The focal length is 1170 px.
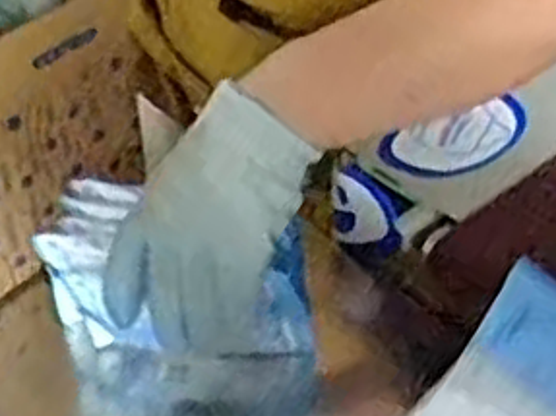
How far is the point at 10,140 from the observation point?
0.66 m

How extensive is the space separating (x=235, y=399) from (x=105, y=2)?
24.5cm

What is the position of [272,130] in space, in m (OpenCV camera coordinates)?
(-0.003, -0.040, 0.613)

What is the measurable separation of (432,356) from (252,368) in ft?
0.43

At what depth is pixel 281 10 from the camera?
0.84 metres

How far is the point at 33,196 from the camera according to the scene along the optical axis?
69.2cm

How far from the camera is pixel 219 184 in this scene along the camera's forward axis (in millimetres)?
617

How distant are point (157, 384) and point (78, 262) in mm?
93

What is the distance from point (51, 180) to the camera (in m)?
0.70

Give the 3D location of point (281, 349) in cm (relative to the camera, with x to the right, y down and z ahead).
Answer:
(0.2, 8.1, 66.8)

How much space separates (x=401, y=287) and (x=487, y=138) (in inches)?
4.41

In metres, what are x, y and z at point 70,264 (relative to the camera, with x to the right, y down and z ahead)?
(-0.113, 0.031, 0.647)

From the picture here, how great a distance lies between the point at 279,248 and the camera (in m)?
0.62

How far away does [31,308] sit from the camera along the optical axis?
2.423 feet

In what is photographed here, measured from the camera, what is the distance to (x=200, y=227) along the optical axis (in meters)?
0.62

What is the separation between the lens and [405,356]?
0.75m
